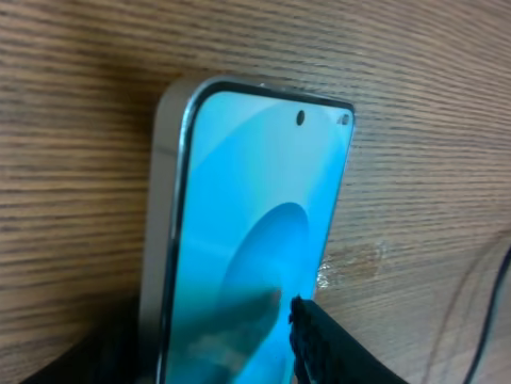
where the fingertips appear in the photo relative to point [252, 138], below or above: below
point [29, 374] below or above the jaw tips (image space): below
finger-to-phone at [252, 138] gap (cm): 5.1
